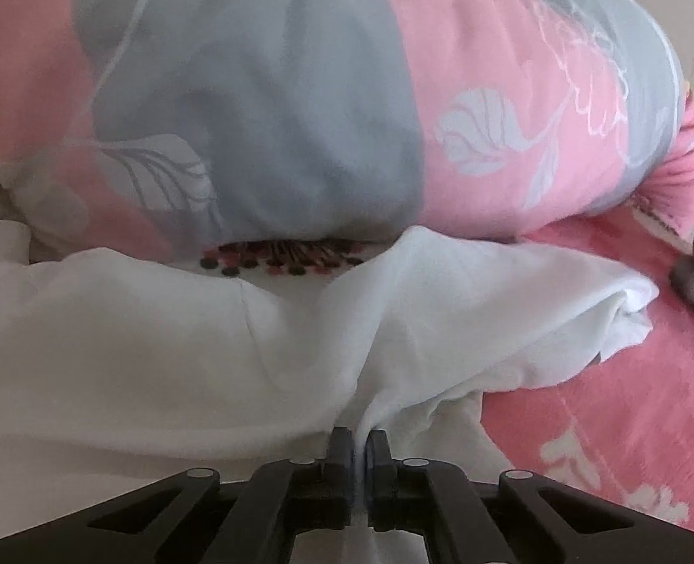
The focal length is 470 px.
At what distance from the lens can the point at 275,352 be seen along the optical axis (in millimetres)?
163

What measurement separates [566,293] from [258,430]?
0.492 ft

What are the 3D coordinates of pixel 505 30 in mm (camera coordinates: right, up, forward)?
(87, 144, 226)

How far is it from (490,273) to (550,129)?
11.3 centimetres

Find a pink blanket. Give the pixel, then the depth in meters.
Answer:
(670, 419), 0.212 meters

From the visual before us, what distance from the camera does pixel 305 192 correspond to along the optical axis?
21.6 cm

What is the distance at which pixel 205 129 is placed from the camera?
0.180 metres

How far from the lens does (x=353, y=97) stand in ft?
0.619

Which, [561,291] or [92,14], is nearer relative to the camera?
[92,14]

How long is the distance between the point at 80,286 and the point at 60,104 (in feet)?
0.259

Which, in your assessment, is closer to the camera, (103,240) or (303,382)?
(303,382)

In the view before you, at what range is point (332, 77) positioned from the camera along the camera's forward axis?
18.1cm

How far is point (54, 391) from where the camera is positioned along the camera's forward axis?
129 mm

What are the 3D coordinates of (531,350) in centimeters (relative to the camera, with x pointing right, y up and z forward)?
(8.3, -3.0, 19.9)

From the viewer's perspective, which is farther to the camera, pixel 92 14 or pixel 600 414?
pixel 600 414

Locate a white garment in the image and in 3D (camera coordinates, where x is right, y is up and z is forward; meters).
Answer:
(171, 357), at (-0.058, -0.024, 0.146)

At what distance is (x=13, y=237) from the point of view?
0.178m

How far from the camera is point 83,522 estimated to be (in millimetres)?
67

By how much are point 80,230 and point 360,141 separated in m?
0.138
